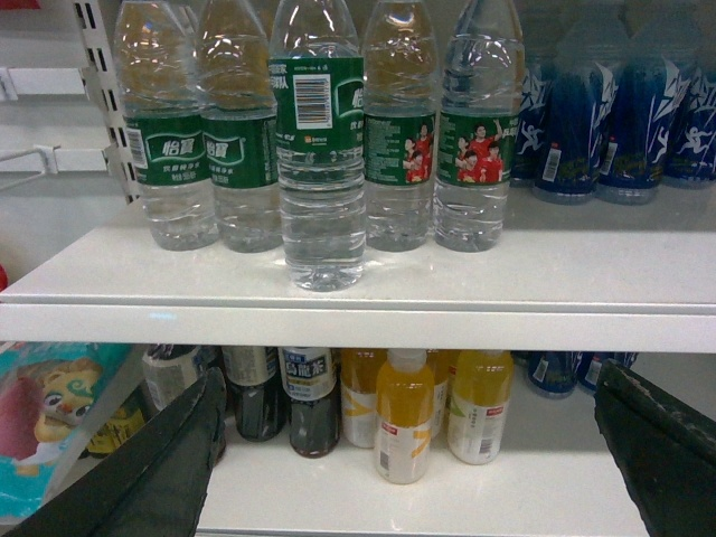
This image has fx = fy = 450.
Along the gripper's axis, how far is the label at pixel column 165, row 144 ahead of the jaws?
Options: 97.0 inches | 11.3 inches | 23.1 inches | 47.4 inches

11.3 inches

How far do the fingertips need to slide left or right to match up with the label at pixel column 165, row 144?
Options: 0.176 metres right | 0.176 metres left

0.176 metres left

